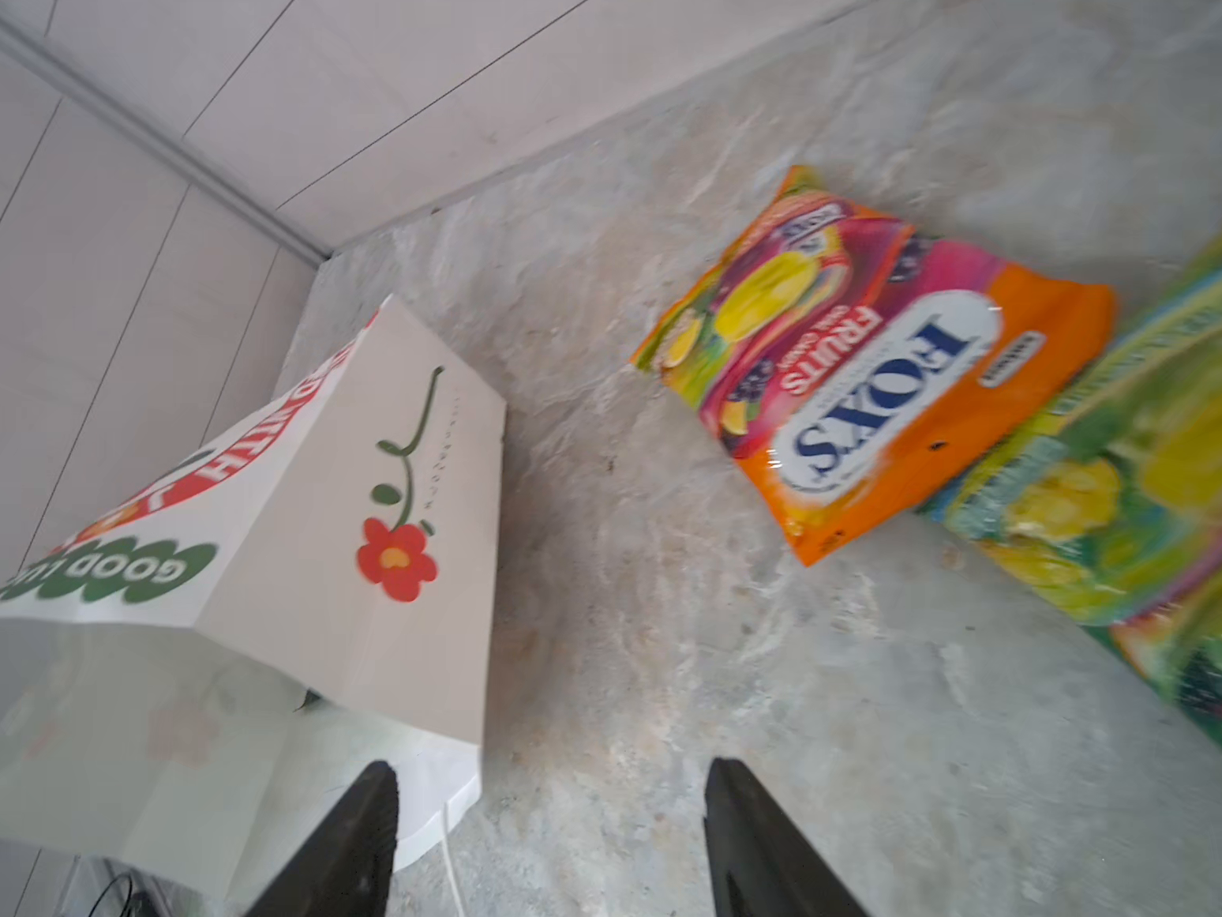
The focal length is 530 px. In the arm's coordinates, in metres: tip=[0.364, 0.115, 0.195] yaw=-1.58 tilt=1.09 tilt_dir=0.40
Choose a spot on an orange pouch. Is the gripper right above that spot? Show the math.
Orange pouch: at (858, 350)
Spot straight below the gripper: (804, 782)
Error right in the picture: about 0.065 m
Error up in the picture: about 0.154 m
Picture right, in the arm's axes = (cos(yaw), sin(yaw)) = (cos(-1.58), sin(-1.58)) = (-0.009, -1.000)
Picture up, in the arm's axes = (-sin(yaw), cos(yaw)) = (1.000, -0.009)
Move = error right * picture right + error up * picture up = 0.065 * (-0.009, -1.000) + 0.154 * (1.000, -0.009) = (0.153, -0.066) m
Target = tip + move = (0.364, 0.115) + (0.153, -0.066) = (0.517, 0.049) m
Length of the move = sqrt(0.153^2 + (-0.066)^2) = 0.167 m
Lined up (within 0.02 m)? 0.167 >= 0.02, so no
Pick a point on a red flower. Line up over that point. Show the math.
Red flower: at (395, 561)
Spot straight below the gripper: (804, 782)
Error right in the picture: about -0.125 m
Error up in the picture: about 0.083 m
Picture right, in the arm's axes = (cos(yaw), sin(yaw)) = (cos(-1.58), sin(-1.58)) = (-0.009, -1.000)
Picture up, in the arm's axes = (-sin(yaw), cos(yaw)) = (1.000, -0.009)
Move = error right * picture right + error up * picture up = -0.125 * (-0.009, -1.000) + 0.083 * (1.000, -0.009) = (0.084, 0.124) m
Target = tip + move = (0.364, 0.115) + (0.084, 0.124) = (0.448, 0.239) m
Length of the move = sqrt(0.084^2 + 0.124^2) = 0.150 m
Lined up before moving (within 0.02 m)? 0.150 >= 0.02, so no
